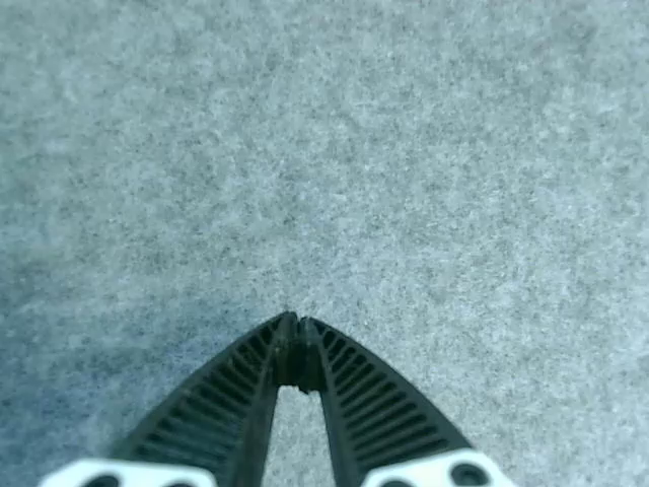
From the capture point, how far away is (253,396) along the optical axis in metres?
0.099

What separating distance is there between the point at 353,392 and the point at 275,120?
0.114 m

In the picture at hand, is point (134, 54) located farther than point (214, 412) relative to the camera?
Yes

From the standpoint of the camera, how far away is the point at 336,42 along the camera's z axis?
0.184 metres

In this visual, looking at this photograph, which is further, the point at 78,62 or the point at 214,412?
the point at 78,62

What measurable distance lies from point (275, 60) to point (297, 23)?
18mm

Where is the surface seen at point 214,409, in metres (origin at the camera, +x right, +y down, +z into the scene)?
(-0.021, 0.034, 0.093)

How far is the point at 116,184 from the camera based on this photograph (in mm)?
167

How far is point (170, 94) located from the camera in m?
0.173

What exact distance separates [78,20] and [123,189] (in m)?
0.067

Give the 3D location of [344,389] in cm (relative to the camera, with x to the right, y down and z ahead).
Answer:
(0.5, 3.3, 10.2)

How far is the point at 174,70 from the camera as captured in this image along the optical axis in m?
0.175

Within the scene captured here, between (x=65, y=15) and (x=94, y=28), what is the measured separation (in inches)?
0.47

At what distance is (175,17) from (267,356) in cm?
13.8

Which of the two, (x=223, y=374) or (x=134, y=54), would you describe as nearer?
(x=223, y=374)

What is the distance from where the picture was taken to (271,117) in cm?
17.7

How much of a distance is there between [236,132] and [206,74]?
25 mm

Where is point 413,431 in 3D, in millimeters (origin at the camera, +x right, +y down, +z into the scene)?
(18, 37, 89)

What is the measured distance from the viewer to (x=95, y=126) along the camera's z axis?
0.168 m

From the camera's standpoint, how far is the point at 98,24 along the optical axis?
17.3 cm

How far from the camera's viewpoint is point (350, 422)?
0.092m
